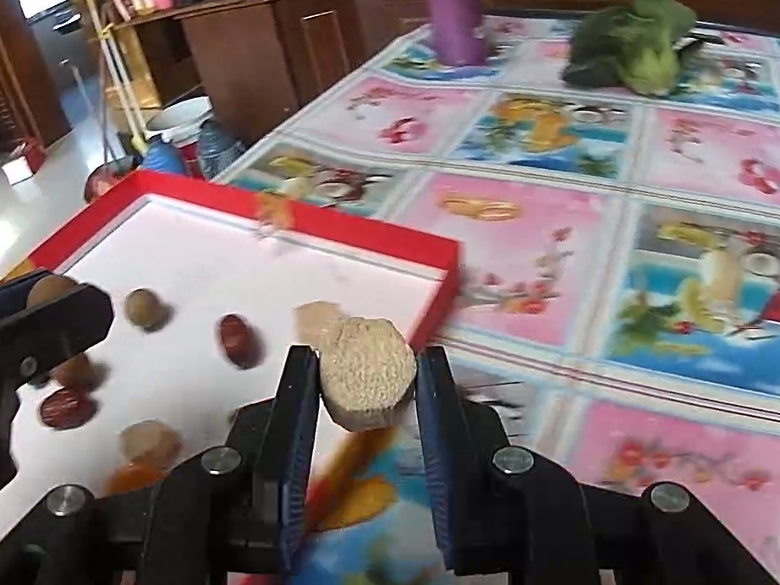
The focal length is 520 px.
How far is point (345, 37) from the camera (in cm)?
151.6
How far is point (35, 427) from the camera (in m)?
0.22
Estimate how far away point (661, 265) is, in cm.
24.8
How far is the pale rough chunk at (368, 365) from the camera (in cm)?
12.3
